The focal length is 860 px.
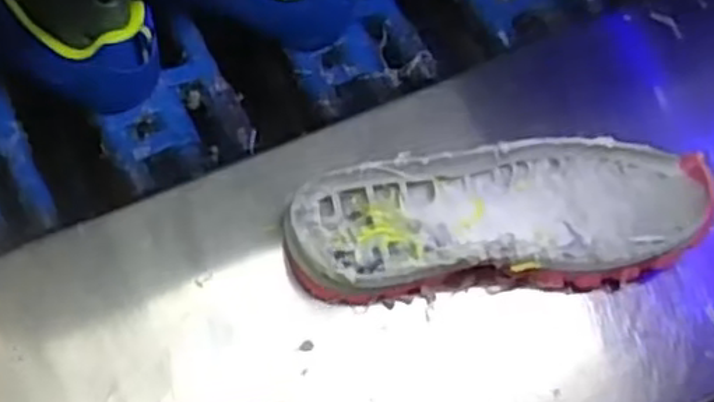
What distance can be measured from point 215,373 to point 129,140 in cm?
17.8

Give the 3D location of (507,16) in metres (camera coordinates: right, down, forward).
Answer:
(0.108, -0.134, 0.637)

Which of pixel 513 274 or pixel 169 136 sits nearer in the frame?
pixel 513 274

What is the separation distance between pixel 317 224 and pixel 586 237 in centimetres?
15.5

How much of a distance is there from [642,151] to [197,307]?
0.940 ft

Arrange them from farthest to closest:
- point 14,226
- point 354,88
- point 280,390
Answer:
point 354,88 > point 14,226 > point 280,390

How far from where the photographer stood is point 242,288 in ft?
1.620

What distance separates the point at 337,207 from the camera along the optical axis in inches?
19.82

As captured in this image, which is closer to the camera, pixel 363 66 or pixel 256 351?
pixel 256 351

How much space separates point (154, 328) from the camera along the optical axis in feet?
1.567

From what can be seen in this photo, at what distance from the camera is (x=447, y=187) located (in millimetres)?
517

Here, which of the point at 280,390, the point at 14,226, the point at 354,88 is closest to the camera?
the point at 280,390

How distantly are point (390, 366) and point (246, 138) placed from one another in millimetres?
191

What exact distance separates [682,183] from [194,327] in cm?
29.5

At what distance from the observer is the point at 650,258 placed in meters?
0.504

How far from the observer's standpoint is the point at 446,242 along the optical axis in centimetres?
49.6

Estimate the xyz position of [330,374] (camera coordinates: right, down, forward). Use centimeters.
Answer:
(-1.5, 9.7, 47.8)

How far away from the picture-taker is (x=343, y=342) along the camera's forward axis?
19.22 inches

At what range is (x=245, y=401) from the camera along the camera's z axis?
46.5cm

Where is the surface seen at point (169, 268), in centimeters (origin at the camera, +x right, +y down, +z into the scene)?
(-10.9, 4.0, 49.2)

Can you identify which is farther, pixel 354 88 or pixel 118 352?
pixel 354 88

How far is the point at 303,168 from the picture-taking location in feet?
1.711

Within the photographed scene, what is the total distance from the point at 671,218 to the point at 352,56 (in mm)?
234
